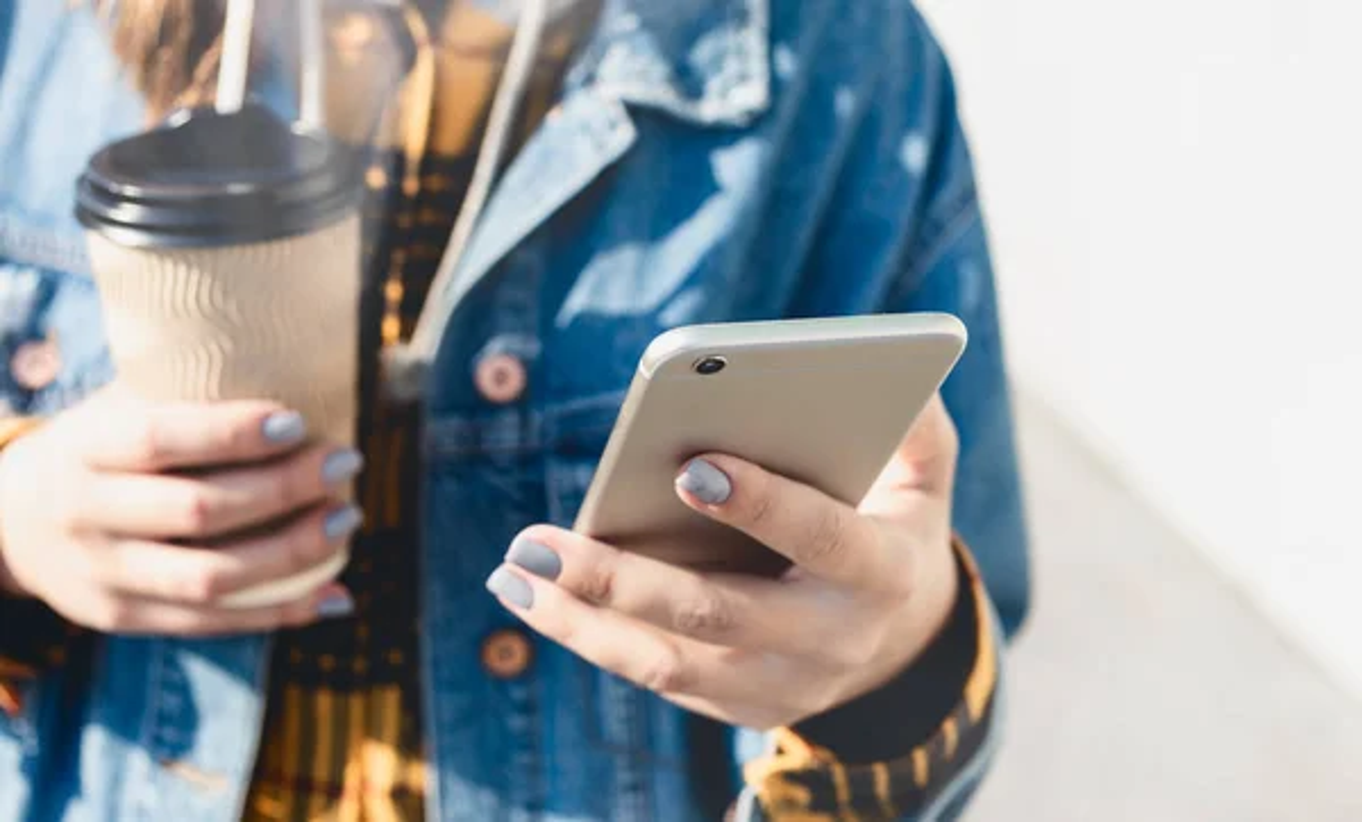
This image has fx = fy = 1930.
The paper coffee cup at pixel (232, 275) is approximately 3.2 inches in width.
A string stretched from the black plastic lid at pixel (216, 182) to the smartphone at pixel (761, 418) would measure 6.9 inches.
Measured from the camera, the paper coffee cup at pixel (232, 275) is 23.0 inches away.
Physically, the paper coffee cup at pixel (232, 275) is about 5.8 inches in length.
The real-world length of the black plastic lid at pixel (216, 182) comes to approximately 3.3 inches.
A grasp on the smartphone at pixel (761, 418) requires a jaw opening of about 2.8 inches.
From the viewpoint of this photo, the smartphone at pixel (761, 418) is 22.5 inches away.
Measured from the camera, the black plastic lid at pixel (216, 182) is 22.6 inches away.
